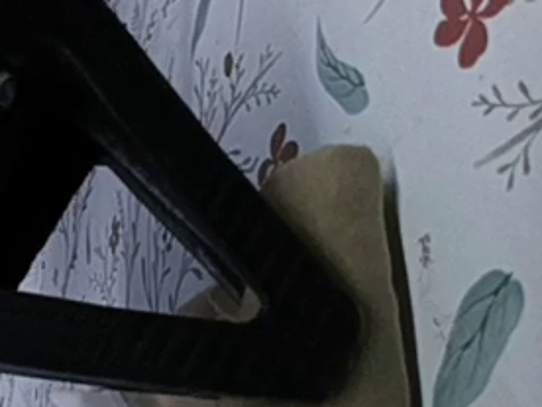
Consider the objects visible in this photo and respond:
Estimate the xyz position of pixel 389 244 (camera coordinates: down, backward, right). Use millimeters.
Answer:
(7, -118, 21)

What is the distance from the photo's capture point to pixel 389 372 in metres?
0.105

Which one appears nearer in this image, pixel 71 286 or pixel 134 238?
pixel 134 238

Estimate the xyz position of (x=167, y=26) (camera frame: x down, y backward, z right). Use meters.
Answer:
(-0.066, -0.245, -0.039)

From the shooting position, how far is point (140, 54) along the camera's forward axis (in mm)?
97

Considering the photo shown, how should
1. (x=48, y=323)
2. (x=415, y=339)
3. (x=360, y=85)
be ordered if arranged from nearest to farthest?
(x=48, y=323) < (x=415, y=339) < (x=360, y=85)

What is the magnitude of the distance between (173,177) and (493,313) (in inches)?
2.02

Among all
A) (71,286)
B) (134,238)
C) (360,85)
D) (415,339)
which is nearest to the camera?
(415,339)

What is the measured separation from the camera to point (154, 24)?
0.259 meters

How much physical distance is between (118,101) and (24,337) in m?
0.036

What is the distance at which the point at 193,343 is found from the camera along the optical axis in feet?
0.302

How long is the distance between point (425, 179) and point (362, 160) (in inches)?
0.46

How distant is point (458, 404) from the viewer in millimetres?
98

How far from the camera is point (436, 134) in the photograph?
0.112m

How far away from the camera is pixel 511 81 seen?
0.325 feet

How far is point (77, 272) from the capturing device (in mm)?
303

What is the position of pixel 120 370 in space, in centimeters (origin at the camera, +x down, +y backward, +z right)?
(2.3, -9.0, -2.1)

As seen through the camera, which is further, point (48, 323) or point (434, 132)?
point (434, 132)

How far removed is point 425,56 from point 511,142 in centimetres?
2.9

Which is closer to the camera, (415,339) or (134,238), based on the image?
(415,339)

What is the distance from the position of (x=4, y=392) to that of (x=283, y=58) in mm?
396

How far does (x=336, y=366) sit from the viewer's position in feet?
0.319

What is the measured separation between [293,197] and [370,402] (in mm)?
38
